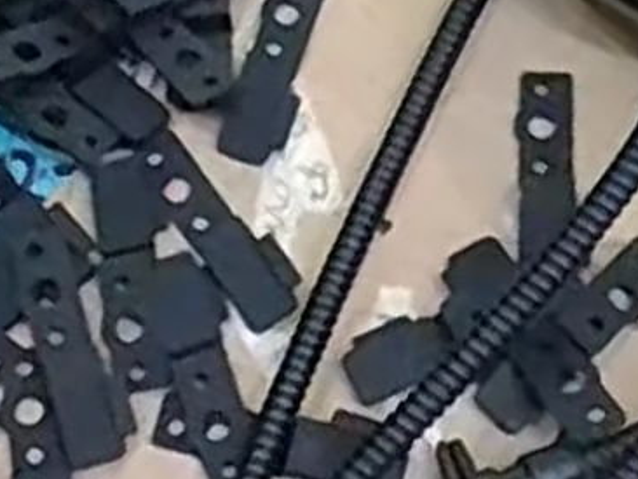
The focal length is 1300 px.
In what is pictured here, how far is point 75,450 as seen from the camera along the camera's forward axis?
10.59 inches

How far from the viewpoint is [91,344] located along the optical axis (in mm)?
277

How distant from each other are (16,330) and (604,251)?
0.13m

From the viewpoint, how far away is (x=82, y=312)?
0.917 feet

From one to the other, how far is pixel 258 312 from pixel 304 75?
0.06 meters

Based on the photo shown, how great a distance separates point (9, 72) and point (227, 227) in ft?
0.20

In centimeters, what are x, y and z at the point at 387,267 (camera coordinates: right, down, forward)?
(1.5, 0.6, 28.6)

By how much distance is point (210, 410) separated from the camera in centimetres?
27.1

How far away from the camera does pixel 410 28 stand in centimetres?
30.8

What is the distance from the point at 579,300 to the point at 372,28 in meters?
0.08

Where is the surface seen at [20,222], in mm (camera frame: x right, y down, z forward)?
(-66, -4, 286)

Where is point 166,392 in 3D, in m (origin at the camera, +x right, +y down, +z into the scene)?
(-0.032, 0.033, 0.274)

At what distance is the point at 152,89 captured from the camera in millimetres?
298

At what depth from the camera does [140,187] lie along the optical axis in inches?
11.48

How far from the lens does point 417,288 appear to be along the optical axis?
0.936 ft

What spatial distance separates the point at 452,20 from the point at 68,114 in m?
0.09

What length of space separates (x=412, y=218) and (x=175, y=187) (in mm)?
54

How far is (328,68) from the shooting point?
0.31 meters

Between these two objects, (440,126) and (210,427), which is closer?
(210,427)

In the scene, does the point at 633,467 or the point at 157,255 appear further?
the point at 157,255
